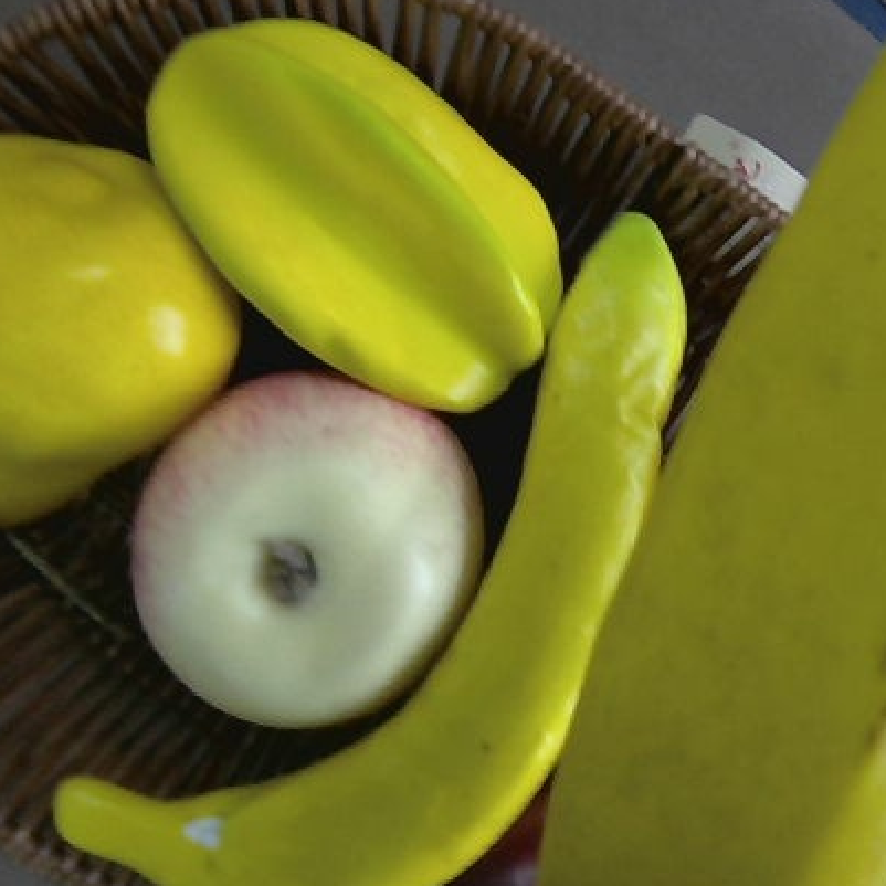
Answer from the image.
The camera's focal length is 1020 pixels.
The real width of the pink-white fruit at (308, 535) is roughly 0.072 metres.
